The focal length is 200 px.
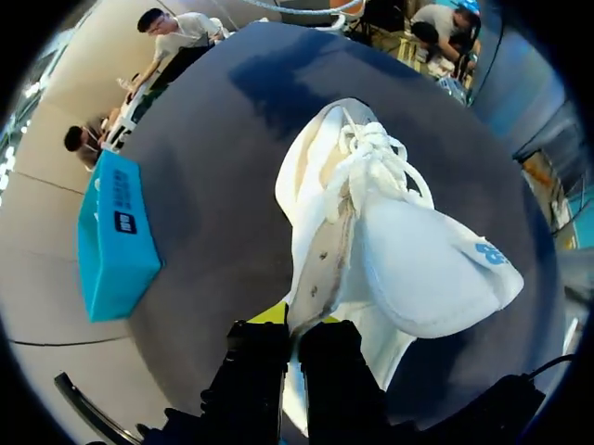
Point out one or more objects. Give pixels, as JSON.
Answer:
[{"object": "teal box", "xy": [116, 237]}, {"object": "white shoe", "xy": [398, 249]}]

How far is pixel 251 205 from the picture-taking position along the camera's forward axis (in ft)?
0.92

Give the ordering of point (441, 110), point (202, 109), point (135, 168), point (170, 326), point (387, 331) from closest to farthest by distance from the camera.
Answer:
point (387, 331) → point (441, 110) → point (170, 326) → point (202, 109) → point (135, 168)

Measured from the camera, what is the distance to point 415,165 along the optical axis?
0.22m

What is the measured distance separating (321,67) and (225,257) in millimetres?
396

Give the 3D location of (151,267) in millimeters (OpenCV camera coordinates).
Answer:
(-287, 81, 310)

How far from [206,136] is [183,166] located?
0.260ft

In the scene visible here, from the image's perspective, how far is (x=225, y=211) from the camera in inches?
11.61

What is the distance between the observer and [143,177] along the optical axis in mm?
411

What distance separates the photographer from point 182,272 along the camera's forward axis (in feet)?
1.01

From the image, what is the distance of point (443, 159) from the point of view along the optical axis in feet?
0.67

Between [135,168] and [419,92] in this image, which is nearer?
[419,92]

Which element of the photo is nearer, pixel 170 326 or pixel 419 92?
pixel 419 92

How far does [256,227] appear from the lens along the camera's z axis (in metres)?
0.27

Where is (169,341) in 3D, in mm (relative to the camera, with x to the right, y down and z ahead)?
(-272, 248, 306)

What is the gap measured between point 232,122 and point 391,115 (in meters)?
0.28

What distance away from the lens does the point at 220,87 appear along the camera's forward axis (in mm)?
371

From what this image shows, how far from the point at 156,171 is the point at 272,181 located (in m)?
0.34
